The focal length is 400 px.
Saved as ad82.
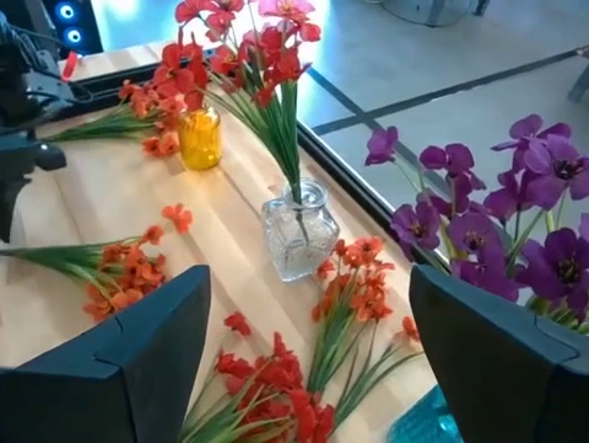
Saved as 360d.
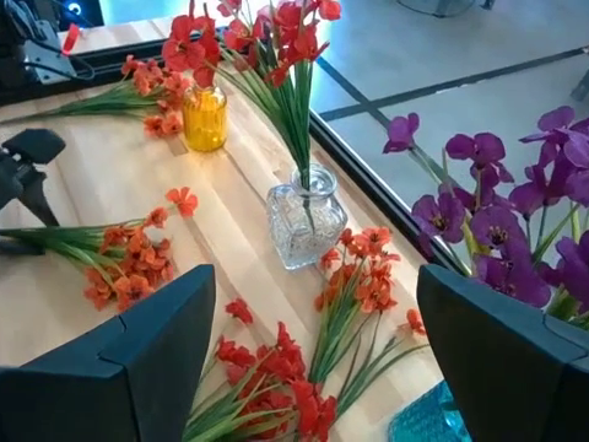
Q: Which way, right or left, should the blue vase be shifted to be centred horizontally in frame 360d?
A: Left
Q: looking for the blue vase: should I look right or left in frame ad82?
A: Right
